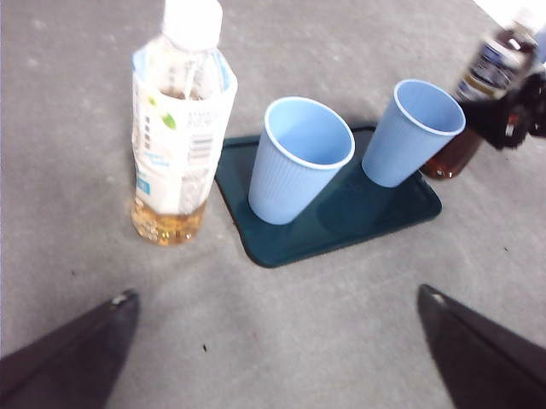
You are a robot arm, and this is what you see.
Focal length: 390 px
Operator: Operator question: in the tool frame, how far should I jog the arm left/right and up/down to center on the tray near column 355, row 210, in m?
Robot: 0.087 m to the right, 0.093 m down
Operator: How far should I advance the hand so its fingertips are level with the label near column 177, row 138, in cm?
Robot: 13.9 cm
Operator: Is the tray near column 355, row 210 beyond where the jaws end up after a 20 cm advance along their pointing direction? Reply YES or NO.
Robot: YES
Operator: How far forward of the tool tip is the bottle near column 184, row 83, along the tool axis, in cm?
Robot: 13.5 cm
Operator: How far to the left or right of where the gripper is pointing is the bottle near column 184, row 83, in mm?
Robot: 57 mm to the left
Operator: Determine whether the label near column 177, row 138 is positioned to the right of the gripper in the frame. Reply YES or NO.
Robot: NO
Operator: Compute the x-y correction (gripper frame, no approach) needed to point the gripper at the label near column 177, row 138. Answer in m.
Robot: 0.065 m to the left, 0.025 m up
